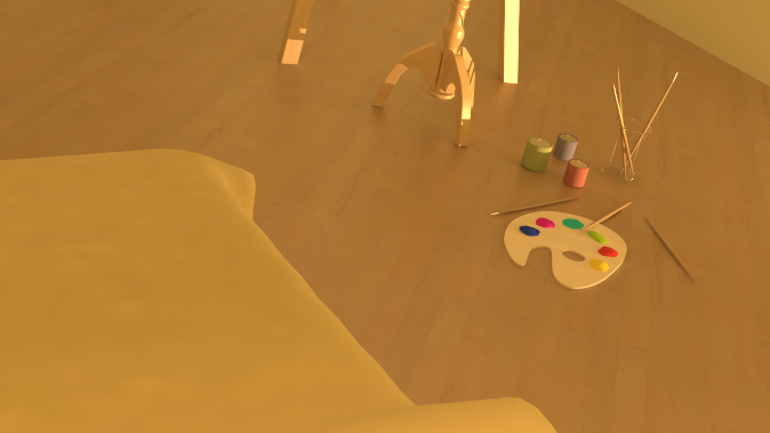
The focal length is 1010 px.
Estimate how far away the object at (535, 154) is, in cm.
283.0
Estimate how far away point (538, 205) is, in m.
2.630
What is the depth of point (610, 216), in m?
2.663
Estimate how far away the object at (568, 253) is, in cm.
248.9
